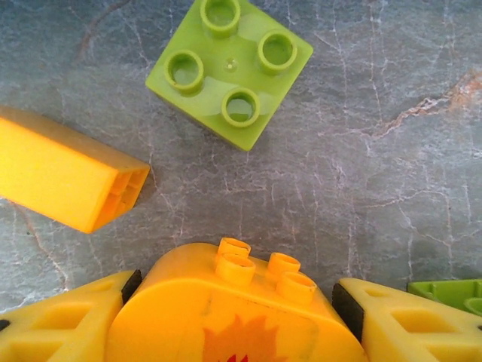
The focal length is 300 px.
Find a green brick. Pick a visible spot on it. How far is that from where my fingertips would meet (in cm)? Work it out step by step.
Where the fingertips would meet: at (241, 291), depth ≈ 9.4 cm
Green brick: at (228, 67), depth ≈ 7.3 cm
Ahead = object depth − fingertip depth = 7.3 − 9.4 = -2.1 cm
Right of the fingertips ≈ -0.3 cm
Down from the fingertips ≈ -6.3 cm
Total distance = √(ahead² + right² + down²) = √((-2.1)² + (-0.3)² + (-6.3)²) = 6.6 cm
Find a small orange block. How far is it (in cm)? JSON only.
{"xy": [61, 173], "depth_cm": 6.2}
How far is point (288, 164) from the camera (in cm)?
9.6
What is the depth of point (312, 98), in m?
0.10
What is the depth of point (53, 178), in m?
0.06
